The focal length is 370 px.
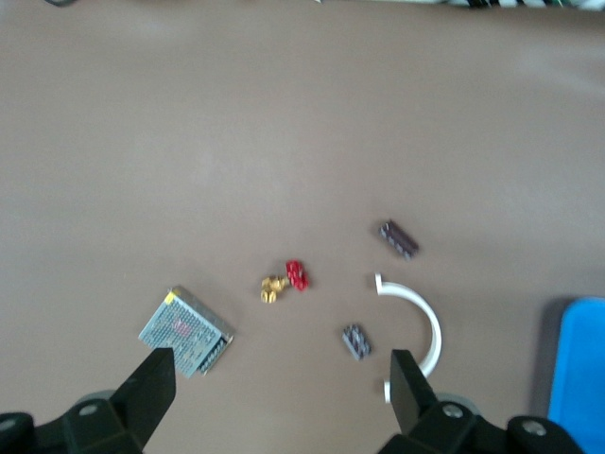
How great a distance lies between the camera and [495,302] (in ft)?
1.852

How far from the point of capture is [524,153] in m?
0.544

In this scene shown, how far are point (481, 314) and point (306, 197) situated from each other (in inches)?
12.98

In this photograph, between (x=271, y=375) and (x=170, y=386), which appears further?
(x=271, y=375)

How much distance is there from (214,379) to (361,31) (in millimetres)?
617

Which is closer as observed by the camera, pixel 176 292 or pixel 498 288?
pixel 498 288

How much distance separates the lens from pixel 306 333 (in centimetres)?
60.4

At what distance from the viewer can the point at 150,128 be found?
0.609 m

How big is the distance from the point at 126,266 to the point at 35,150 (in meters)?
0.259

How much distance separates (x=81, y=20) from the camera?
2.002 feet

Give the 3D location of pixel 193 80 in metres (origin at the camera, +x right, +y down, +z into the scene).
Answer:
(-0.183, -0.245, 0.595)

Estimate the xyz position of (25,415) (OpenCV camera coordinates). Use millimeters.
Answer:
(-84, 55, 109)

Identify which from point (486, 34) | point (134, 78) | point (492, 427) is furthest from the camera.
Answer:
point (134, 78)

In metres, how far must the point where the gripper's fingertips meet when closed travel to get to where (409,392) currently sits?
0.064

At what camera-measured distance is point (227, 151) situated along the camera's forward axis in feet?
1.958

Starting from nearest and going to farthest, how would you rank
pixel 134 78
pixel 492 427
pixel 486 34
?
1. pixel 492 427
2. pixel 486 34
3. pixel 134 78

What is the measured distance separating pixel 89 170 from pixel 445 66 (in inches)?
23.90

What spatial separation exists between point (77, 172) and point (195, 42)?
0.302 m

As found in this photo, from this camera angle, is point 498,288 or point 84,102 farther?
point 84,102

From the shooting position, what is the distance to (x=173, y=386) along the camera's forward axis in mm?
156

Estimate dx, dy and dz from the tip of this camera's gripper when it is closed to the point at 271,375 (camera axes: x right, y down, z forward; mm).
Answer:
(-47, 181, 452)

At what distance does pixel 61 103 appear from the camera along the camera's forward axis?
625 mm

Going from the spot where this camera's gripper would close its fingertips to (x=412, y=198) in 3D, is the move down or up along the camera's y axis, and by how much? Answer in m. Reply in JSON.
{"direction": "up", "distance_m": 0.113}

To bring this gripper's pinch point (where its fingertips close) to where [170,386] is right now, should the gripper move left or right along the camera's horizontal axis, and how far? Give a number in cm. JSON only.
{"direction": "left", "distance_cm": 4.4}

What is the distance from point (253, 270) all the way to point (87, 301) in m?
0.311

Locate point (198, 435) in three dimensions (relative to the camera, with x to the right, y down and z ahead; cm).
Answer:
(-19.0, 36.1, 64.1)

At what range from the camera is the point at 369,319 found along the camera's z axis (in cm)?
59.0
